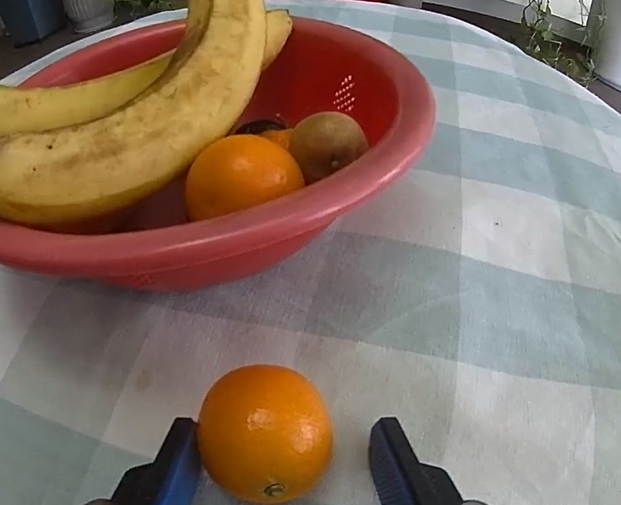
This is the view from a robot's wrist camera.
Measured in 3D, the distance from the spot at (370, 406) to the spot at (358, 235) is 7 cm.
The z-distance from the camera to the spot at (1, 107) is 12 cm.
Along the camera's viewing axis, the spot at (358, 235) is 18 cm out.
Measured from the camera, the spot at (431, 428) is 12 cm away.
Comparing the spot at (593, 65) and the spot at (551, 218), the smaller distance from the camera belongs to the spot at (551, 218).
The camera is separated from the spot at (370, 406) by 13 cm.
